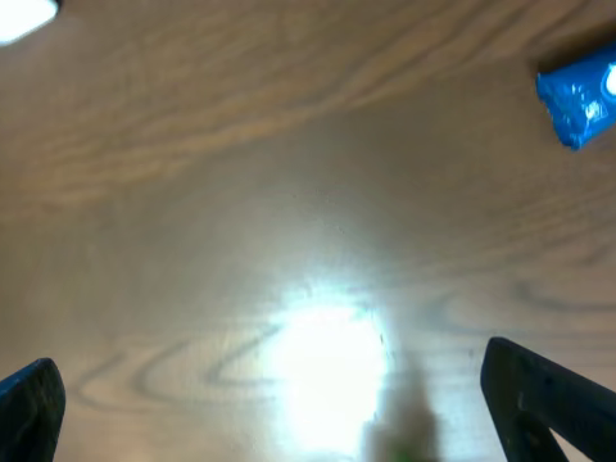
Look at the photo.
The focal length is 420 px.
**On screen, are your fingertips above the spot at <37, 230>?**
no

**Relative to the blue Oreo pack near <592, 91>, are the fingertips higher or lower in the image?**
lower

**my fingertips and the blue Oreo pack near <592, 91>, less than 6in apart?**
no

